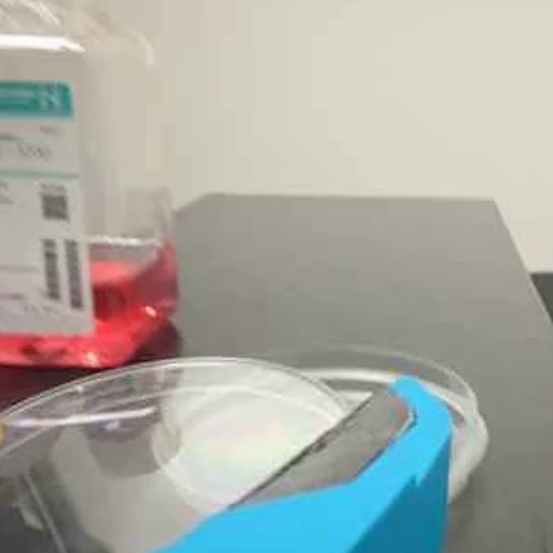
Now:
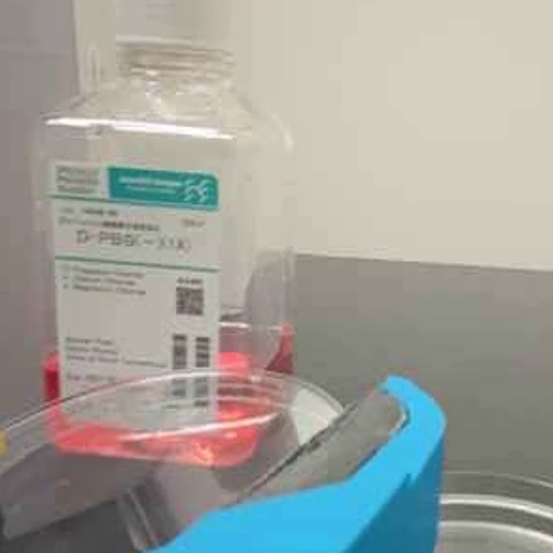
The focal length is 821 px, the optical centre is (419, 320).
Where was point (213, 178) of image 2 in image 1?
[66, 88]
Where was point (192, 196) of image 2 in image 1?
[47, 105]
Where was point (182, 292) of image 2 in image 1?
[46, 198]
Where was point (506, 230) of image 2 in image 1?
[432, 167]
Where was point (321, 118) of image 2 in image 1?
[240, 62]
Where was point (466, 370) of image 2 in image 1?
[357, 281]
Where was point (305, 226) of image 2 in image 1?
[233, 173]
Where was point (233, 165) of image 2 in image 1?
[88, 76]
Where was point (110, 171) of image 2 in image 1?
out of view
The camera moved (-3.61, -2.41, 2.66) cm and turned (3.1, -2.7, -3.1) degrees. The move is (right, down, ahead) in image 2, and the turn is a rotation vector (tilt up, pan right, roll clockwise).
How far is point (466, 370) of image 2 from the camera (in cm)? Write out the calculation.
Match in image 1: (357, 281)
Lens distortion: small
Without the rotation = (357, 281) rotated by (-3.1, 2.7, 3.1) degrees = (397, 323)
Disparity in x = 397 − 466 = -69 px
Pixels from centre = 397 − 419 = -22 px
Depth = (focal length × move right − pixels from centre × move ahead) ÷ disparity = (821 × (-3.61) − (-22) × 2.66) ÷ (-69) = (-2963.81 − (-58.52)) ÷ (-69) = -2905.29 ÷ (-69) = 42.1 cm
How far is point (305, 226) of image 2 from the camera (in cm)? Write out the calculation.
Match in image 1: (233, 173)
Lens distortion: small
Without the rotation = (233, 173) rotated by (-3.1, 2.7, 3.1) degrees = (282, 211)
Disparity in x = 282 − 305 = -23 px
Pixels from centre = 282 − 419 = -137 px
Depth = (focal length × move right − pixels from centre × move ahead) ÷ disparity = (821 × (-3.61) − (-137) × 2.66) ÷ (-23) = (-2963.81 − (-364.42)) ÷ (-23) = -2599.39 ÷ (-23) = 113.0 cm
